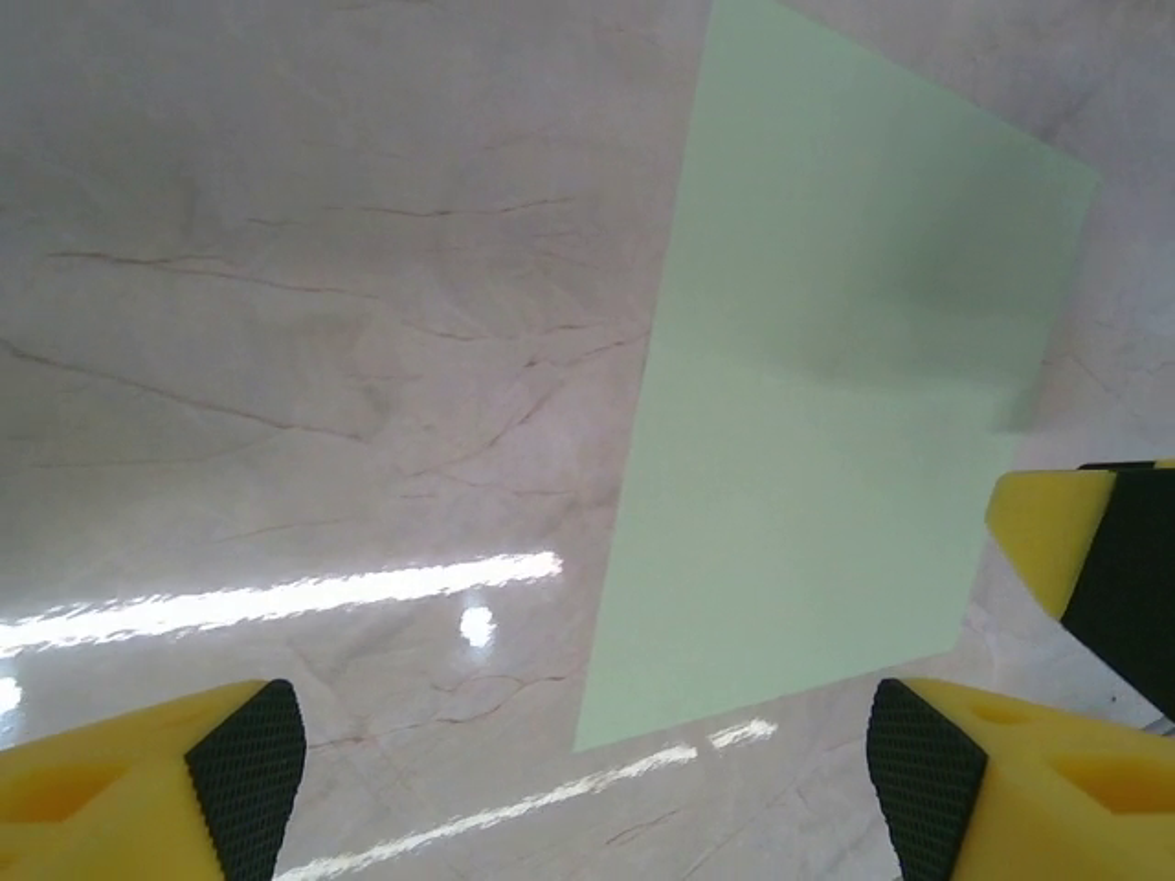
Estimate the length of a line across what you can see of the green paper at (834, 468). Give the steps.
Real size: about 19.0 cm
Edge pixels: (792, 693), (908, 74)
Apparent size = sqrt((908 - 792)^2 + (693 - 74)^2) = 630 px
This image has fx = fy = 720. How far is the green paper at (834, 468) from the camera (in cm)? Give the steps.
Depth = focal length * real size / apparent size = 720 * 19.0 / 630 = 21.7 cm
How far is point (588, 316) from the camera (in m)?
0.157
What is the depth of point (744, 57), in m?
0.160
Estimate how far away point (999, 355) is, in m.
0.254
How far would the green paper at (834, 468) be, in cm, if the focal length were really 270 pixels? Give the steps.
Depth = focal length * real size / apparent size = 270 * 19.0 / 630 = 8.1 cm
